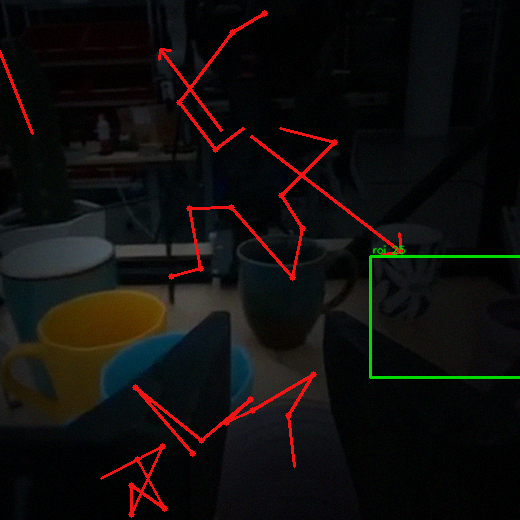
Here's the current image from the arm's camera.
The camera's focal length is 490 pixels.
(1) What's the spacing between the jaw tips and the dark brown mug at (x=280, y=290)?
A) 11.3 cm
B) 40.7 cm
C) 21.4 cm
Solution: B) 40.7 cm
